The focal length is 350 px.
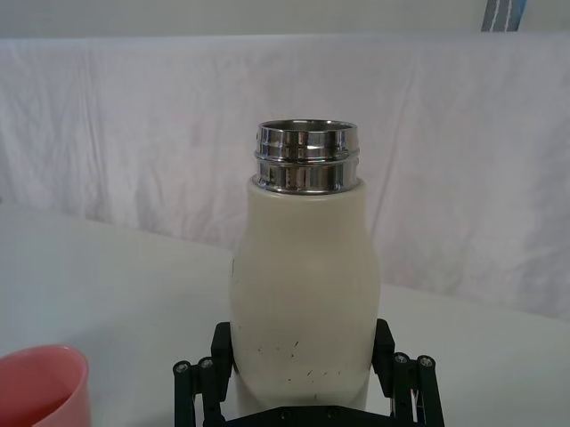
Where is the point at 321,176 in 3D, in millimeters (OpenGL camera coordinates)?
(12, 15, -124)

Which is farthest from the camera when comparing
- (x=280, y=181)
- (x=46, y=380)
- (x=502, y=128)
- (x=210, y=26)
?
(x=210, y=26)

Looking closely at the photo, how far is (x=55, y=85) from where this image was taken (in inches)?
25.49

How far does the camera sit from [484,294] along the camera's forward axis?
483 millimetres

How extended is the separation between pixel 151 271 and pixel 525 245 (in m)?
0.493

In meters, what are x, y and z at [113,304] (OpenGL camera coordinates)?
(-0.204, -0.100, -0.408)

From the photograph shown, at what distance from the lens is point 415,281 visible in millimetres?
511

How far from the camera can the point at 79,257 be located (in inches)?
20.17

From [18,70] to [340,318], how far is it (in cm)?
81.9

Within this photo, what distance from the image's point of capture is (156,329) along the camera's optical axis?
0.370 meters

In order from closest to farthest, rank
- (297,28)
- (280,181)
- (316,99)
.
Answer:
(280,181) < (316,99) < (297,28)

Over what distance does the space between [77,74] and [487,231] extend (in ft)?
2.350

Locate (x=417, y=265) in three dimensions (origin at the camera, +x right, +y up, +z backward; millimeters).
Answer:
(186, -67, -502)

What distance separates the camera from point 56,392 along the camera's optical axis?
231 mm

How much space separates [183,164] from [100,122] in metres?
0.189

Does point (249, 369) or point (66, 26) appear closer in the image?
point (249, 369)

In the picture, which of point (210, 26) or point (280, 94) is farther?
point (210, 26)

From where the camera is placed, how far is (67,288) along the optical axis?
1.435 ft

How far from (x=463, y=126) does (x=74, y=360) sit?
453 mm

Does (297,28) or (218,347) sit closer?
(218,347)

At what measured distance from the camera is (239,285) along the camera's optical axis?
14.4 centimetres

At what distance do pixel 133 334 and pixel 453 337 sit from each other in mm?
335

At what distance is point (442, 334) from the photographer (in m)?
0.372
